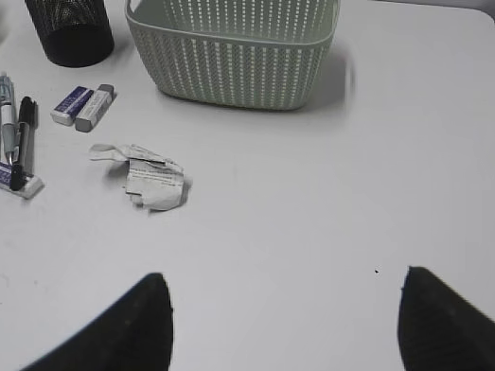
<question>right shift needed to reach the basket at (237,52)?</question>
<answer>Nope.</answer>
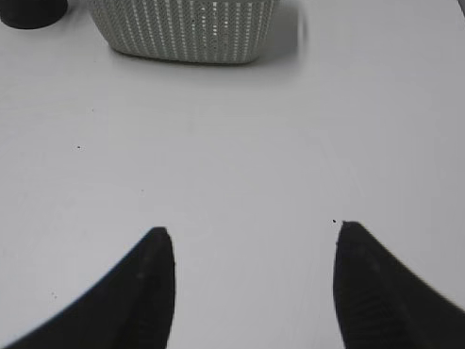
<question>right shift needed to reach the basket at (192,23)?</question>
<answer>Nope.</answer>
